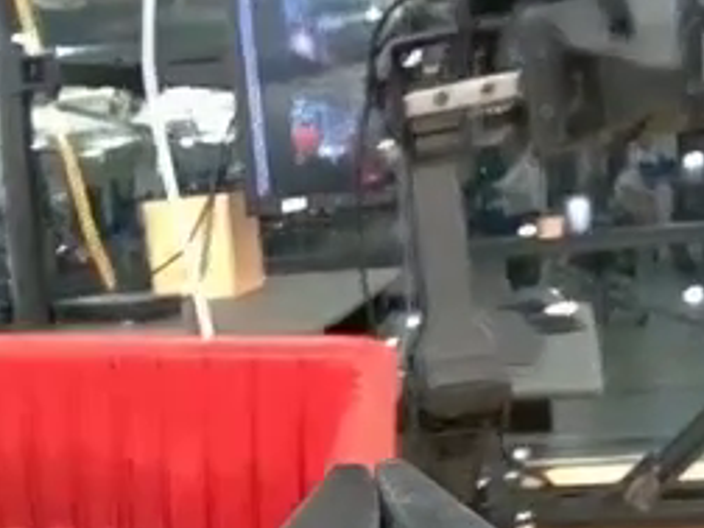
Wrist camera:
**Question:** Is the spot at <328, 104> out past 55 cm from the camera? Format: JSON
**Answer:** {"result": true}

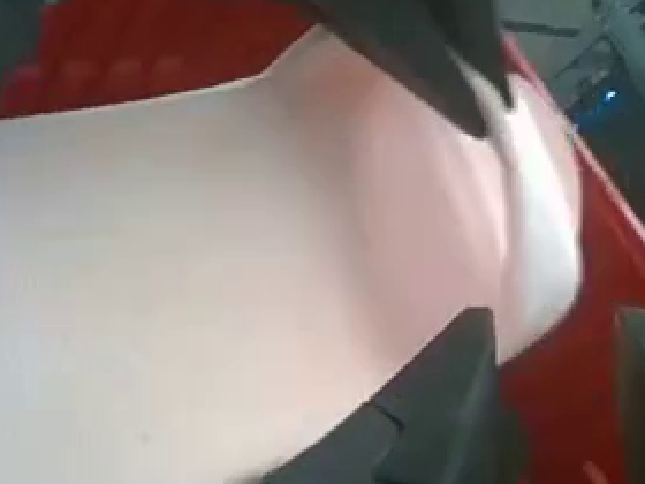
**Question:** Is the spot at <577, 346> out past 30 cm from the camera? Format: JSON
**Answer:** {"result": true}

